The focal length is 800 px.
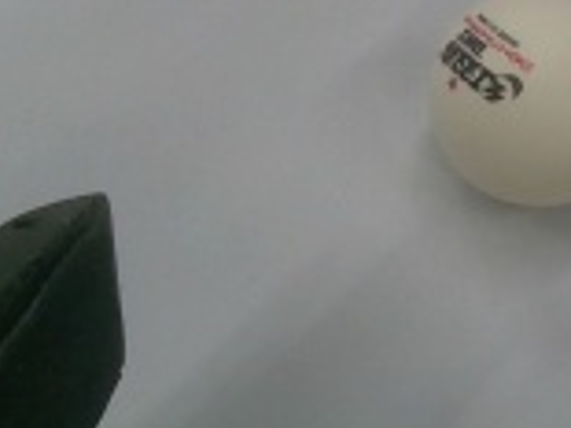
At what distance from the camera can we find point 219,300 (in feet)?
0.472

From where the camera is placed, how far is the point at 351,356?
140 mm

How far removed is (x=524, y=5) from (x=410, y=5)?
5.1cm

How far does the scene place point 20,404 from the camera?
7.8 cm

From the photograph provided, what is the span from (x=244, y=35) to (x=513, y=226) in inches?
2.73

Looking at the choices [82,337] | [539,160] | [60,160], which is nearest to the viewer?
[82,337]

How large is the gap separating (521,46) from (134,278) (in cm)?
7.8

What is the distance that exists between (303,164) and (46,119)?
0.051 m

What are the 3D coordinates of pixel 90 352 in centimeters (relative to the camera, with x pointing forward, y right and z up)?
(9.3, -2.2, -1.5)

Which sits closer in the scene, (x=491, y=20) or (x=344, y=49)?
(x=491, y=20)

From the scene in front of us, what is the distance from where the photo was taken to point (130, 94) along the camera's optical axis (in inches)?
6.44

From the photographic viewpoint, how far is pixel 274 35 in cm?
17.1

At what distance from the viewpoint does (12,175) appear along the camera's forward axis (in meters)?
0.155

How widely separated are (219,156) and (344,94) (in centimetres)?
2.9

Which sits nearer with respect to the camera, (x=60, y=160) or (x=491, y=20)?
(x=491, y=20)

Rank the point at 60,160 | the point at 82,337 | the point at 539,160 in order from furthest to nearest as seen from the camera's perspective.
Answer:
the point at 60,160 > the point at 539,160 > the point at 82,337

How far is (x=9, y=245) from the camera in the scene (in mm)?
88

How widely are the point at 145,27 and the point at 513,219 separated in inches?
3.40

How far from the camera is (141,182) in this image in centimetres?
15.4

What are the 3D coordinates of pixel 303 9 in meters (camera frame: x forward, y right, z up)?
(0.175, 0.004, 0.045)

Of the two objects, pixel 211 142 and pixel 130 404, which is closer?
pixel 130 404

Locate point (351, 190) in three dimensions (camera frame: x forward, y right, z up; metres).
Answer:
(0.154, 0.013, 0.005)

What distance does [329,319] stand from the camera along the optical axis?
142 mm
